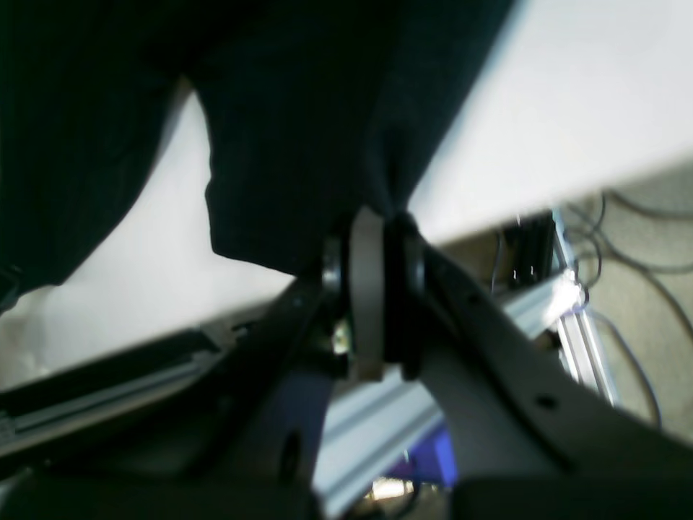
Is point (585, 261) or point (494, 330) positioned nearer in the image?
point (494, 330)

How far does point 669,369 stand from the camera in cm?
62.8

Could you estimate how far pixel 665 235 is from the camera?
0.613m

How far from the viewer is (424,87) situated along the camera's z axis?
0.181m

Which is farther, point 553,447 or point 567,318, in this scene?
point 567,318

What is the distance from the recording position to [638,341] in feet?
2.148

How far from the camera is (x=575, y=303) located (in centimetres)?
70.6

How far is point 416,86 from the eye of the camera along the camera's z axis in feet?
0.597

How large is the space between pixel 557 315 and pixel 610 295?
104mm

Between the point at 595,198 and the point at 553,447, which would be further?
the point at 595,198

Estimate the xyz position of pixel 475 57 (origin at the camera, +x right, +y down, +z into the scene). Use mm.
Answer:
(57, -89, 170)

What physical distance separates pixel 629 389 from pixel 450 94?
0.750 metres

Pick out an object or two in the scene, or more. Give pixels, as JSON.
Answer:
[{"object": "black cloth", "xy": [284, 108]}]

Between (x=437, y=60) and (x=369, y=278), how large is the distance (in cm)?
12.9

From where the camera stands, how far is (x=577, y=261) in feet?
2.328

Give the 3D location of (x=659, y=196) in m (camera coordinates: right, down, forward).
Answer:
(0.526, -0.108, 0.614)

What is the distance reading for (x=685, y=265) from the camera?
59.8 cm

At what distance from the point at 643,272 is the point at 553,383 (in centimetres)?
75.7
